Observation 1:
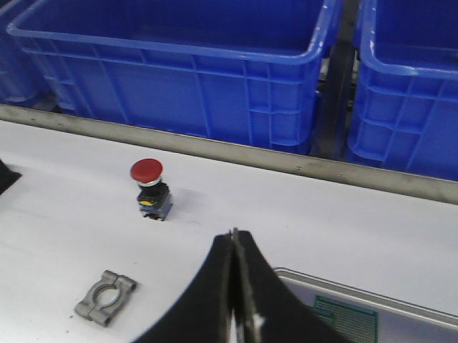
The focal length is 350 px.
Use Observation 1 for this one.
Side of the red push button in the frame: left.
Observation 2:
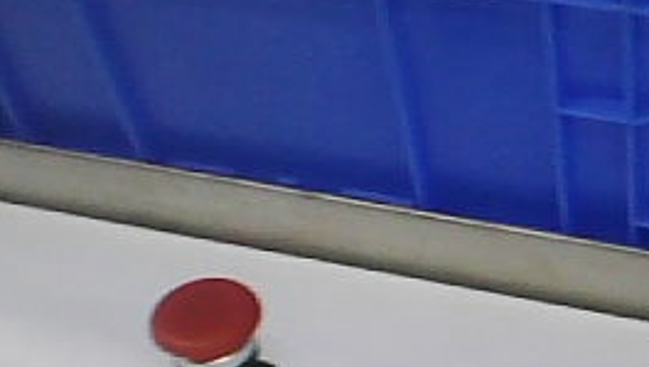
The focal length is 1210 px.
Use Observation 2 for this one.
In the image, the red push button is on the left.
